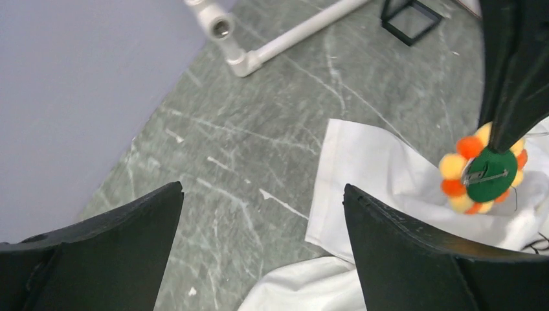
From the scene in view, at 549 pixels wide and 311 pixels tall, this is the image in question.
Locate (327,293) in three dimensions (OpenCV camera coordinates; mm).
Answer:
(68, 171, 350)

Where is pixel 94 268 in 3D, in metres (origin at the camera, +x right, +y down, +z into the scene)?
(-0.050, 0.031, 0.077)

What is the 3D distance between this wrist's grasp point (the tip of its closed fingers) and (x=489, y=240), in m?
0.226

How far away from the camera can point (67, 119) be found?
1.384 feet

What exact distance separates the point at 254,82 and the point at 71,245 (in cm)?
46.4

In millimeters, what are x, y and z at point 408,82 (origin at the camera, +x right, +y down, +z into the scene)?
(210, -117, 434)

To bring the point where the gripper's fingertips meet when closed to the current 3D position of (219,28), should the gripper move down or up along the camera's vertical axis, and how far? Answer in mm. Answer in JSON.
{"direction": "up", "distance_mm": 193}

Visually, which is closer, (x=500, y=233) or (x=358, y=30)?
(x=500, y=233)

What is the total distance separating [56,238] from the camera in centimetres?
7.5

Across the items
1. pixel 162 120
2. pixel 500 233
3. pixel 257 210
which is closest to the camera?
pixel 500 233

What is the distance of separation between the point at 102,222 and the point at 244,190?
0.354 meters

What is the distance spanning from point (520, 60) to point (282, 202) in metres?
0.318

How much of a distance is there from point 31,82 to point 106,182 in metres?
0.207

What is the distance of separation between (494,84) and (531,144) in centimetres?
26.3

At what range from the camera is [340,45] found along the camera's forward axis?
0.487 meters

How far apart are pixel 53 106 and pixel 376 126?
475mm

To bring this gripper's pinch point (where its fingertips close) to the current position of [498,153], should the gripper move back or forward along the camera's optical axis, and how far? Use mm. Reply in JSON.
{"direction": "forward", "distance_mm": 35}

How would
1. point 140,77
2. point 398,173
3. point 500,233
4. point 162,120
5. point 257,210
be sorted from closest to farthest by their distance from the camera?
point 500,233 < point 398,173 < point 257,210 < point 140,77 < point 162,120

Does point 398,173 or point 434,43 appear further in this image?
point 434,43

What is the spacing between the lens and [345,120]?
431 millimetres

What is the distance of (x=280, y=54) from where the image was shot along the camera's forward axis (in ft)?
1.679

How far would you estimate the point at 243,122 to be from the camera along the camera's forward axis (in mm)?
483

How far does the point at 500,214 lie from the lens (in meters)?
0.269

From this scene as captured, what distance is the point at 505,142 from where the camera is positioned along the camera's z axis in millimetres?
179

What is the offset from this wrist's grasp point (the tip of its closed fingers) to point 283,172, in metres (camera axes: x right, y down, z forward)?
(0.022, 0.006, 0.285)

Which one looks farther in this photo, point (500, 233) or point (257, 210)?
point (257, 210)

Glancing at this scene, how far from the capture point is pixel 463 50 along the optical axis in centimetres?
43.0
